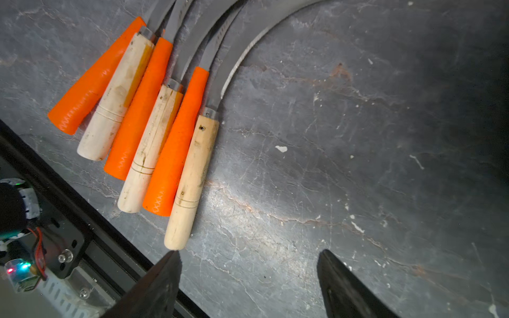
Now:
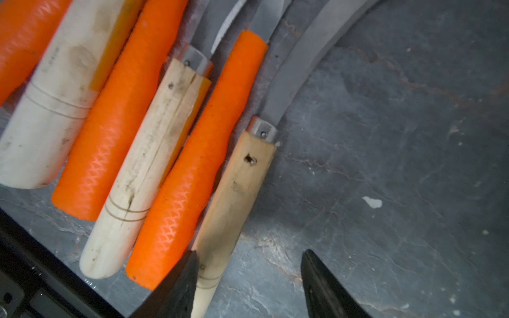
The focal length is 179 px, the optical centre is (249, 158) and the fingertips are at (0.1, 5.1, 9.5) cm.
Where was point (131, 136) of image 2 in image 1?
[144, 126]
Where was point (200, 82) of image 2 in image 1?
[175, 94]
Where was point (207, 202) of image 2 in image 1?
[185, 158]
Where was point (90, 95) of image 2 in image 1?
[124, 109]
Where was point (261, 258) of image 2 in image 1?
[223, 196]
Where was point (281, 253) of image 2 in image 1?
[235, 191]
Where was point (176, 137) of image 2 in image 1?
[165, 124]
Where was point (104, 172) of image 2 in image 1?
[130, 149]
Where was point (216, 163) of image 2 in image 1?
[188, 135]
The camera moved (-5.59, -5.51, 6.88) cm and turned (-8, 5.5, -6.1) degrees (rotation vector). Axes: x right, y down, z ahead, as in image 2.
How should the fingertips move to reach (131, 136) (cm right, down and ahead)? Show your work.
Match in image 1: (144, 126)
Lens distortion: small
Corrected for the turn = (144, 126) rotated by (8, -5.5, 6.1) degrees = (120, 83)
Disparity in y = 83 − 136 = -53 px
Pixels from centre = 83 − 158 = -75 px
Depth = (focal length × move down − pixels from centre × move ahead) / disparity = (179 × (-5.51) − (-75) × 6.88) / (-53) = (-986.29 − (-516)) / (-53) = -470.29 / (-53) = 8.9 cm
Right of the camera = (x − centre x) × depth / focal length = (131 − 249) × 8.9 / 179 = -5.9 cm
Down from the camera = (y − centre y) × depth / focal length = (136 − 158) × 8.9 / 179 = -1.1 cm
Offset = (right, down, depth) − fingertips = (-5.9, -1.1, 8.9) − (0.1, 5.1, 9.5) = (-6.0, -6.2, -0.6) cm
Is that point where the fingertips would close? no
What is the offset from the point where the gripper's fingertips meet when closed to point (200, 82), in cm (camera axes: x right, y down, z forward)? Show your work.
Match in image 1: (175, 94)
Lens distortion: small
Corrected for the turn = (175, 94) rotated by (8, -5.5, 6.1) degrees = (158, 51)
Disparity in x = 158 − 200 = -42 px
Pixels from centre = 158 − 249 = -91 px
Depth = (focal length × move right − pixels from centre × move ahead) / disparity = (179 × (-5.59) − (-91) × 6.88) / (-42) = (-1000.61 − (-626.08)) / (-42) = -374.53 / (-42) = 8.9 cm
Right of the camera ≈ -2.5 cm
Down from the camera ≈ -3.5 cm
Offset = (right, down, depth) − fingertips = (-2.5, -3.5, 8.9) − (0.1, 5.1, 9.5) = (-2.6, -8.6, -0.6) cm
Is that point where the fingertips would close? no
